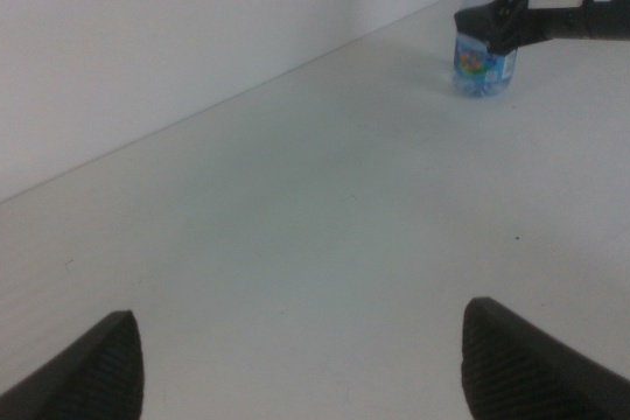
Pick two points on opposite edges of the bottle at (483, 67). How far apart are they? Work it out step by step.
True size: about 6.4 cm
Opposite edges: (454, 61), (511, 74)
Size in pixels = sqrt((511 - 454)^2 + (74 - 61)^2) = 58 px
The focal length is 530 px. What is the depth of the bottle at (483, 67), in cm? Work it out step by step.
Distance from the camera = focal length * true size / size in pixels = 530 * 6.4 / 58 = 58.5 cm
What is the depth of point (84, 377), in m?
0.090
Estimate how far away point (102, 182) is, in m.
0.576
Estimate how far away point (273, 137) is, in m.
0.600
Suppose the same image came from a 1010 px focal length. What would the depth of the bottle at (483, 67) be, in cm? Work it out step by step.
Distance from the camera = focal length * true size / size in pixels = 1010 * 6.4 / 58 = 111.4 cm
